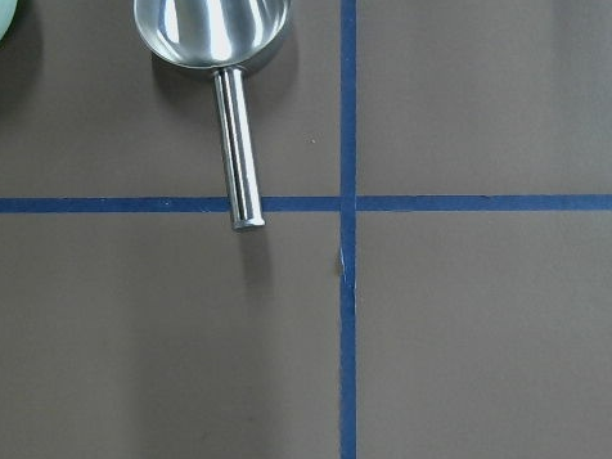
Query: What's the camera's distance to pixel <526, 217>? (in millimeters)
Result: 381
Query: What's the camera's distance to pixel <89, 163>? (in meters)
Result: 0.395
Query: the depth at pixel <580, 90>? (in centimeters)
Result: 38.3
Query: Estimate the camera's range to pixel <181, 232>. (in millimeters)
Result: 391
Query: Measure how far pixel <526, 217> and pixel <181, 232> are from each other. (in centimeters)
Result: 22.3
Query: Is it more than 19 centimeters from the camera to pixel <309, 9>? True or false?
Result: True.
